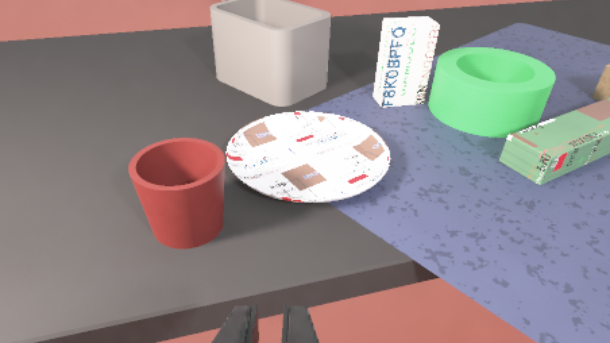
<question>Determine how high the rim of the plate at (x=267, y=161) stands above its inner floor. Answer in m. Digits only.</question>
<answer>0.010</answer>
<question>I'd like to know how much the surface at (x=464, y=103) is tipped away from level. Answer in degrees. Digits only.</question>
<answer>90</answer>
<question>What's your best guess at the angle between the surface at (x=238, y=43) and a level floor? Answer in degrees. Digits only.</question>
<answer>90</answer>
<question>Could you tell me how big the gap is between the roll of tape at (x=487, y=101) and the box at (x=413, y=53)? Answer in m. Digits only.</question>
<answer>0.006</answer>
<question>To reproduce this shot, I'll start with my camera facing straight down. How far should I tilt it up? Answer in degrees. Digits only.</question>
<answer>55</answer>
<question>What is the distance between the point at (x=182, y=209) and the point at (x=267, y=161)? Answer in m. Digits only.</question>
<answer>0.124</answer>
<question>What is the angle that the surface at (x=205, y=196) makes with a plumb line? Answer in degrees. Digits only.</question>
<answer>6</answer>
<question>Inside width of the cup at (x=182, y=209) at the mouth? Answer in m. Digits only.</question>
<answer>0.053</answer>
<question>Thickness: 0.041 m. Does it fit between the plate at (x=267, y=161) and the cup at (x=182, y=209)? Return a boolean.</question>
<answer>false</answer>
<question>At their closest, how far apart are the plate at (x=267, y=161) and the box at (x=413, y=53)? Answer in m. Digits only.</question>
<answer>0.063</answer>
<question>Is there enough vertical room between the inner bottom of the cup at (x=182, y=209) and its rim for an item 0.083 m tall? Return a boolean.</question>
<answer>false</answer>
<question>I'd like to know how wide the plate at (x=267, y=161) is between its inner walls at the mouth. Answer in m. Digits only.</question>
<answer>0.140</answer>
